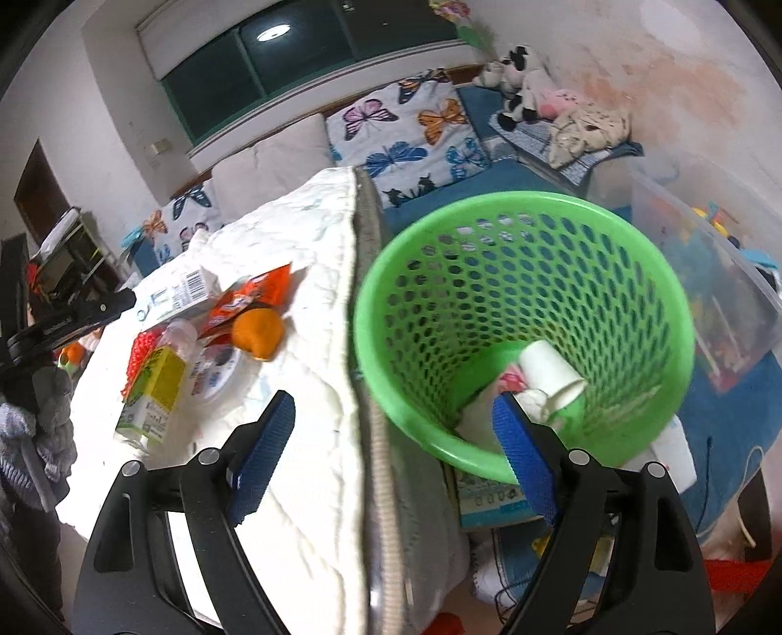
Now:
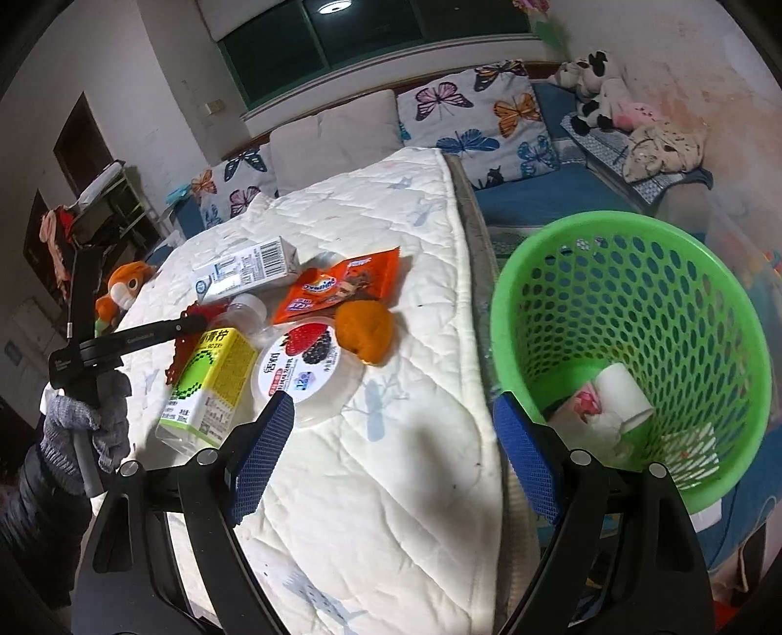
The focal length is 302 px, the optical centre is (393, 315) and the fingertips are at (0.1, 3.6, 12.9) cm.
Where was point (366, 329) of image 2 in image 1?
[255, 331]
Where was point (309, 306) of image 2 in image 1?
[222, 321]
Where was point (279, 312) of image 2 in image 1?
[203, 329]
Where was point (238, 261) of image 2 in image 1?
[169, 290]
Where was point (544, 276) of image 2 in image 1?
[426, 266]
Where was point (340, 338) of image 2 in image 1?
[236, 341]
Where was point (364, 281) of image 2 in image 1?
[259, 292]
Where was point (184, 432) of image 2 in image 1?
[132, 433]
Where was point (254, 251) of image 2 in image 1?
[182, 280]
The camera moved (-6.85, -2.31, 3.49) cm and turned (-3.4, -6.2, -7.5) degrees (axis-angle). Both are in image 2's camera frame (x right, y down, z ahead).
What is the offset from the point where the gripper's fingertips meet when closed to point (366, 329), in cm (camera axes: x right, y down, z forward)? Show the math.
Match in image 1: (255, 331)
Lens distortion: too large to triangulate
Depth by eye ≈ 20.1 cm
Right of the camera = (x − centre x) × depth / focal length = (366 − 393) × 20.1 / 302 = -1.8 cm
Down from the camera = (y − centre y) × depth / focal length = (329 − 315) × 20.1 / 302 = 0.9 cm
From the fingertips = (right, down, depth) − fingertips = (-1.8, 0.9, 20.1) − (0.1, 3.6, 12.9) = (-1.9, -2.7, 7.2) cm
Would closing now pinch that exact spot? no
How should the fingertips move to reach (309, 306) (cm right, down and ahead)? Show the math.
Match in image 1: (222, 321)
Lens distortion: too large to triangulate
Depth by eye ≈ 24.5 cm
Right of the camera ≈ -7.0 cm
Down from the camera ≈ -0.7 cm
From the fingertips = (right, down, depth) − fingertips = (-7.0, -0.7, 24.5) − (0.1, 3.6, 12.9) = (-7.1, -4.3, 11.6) cm
Would closing now pinch that exact spot? no
